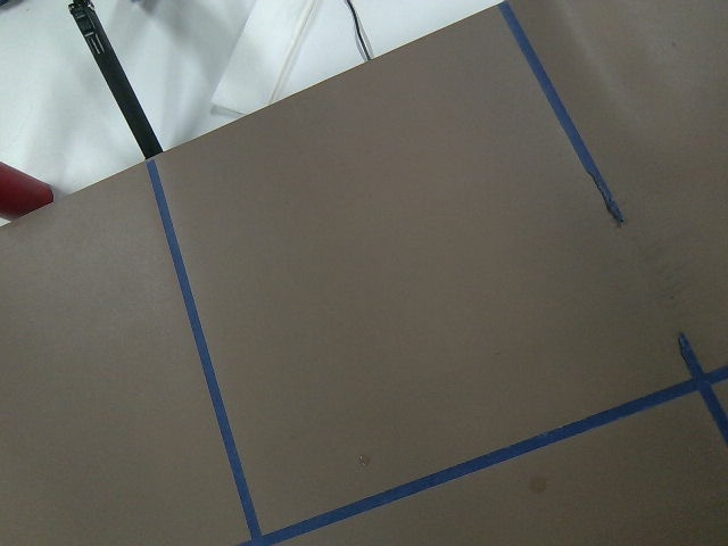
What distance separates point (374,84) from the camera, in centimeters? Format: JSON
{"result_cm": 54.1}

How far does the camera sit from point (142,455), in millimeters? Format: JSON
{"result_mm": 508}

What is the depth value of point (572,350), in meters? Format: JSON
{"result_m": 0.457}

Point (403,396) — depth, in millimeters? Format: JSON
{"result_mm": 475}

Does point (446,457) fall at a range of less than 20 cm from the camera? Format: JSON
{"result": false}

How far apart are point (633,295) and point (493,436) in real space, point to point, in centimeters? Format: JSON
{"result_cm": 17.2}

